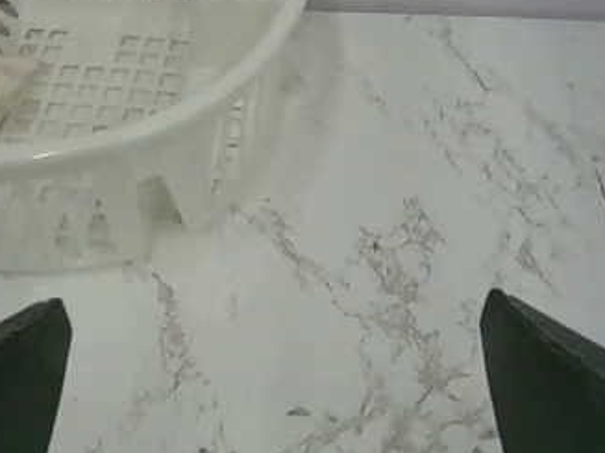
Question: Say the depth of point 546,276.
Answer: ~52.8 centimeters

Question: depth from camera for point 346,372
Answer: ~47.8 centimeters

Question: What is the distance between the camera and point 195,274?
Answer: ~51.6 centimeters

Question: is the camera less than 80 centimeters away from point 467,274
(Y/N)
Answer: Y

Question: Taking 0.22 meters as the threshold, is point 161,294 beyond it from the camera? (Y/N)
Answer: Y

